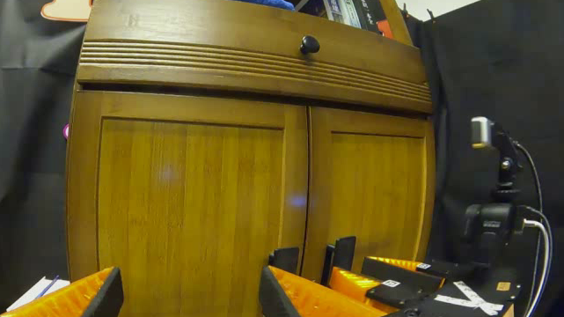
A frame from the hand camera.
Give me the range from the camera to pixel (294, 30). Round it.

About 35 centimetres.

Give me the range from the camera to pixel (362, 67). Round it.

About 39 centimetres.

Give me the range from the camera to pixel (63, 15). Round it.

About 47 centimetres.

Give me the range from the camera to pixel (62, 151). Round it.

About 51 centimetres.

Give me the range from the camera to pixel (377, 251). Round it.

About 40 centimetres.

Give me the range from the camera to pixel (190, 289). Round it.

About 28 centimetres.

